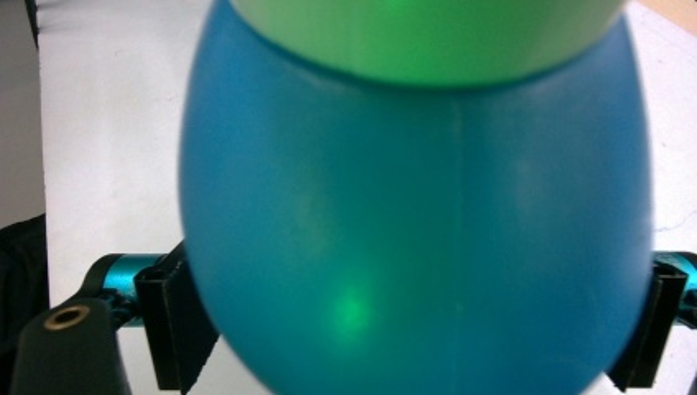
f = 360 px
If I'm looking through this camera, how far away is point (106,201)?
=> around 223 mm
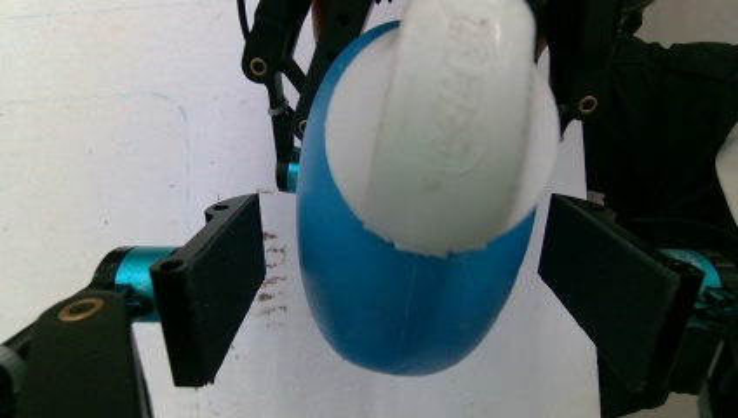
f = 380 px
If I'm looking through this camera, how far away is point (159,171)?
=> around 295 mm
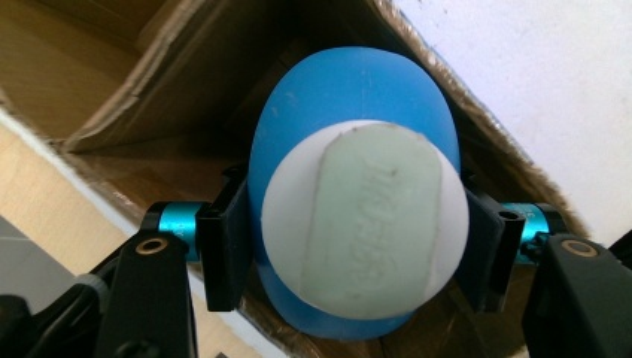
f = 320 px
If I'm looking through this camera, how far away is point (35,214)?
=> around 296 mm
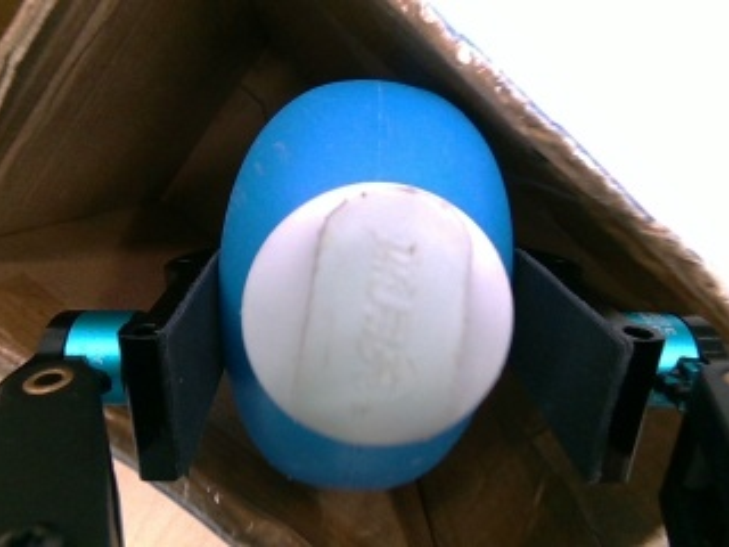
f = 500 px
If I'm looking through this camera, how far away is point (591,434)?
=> around 80 mm
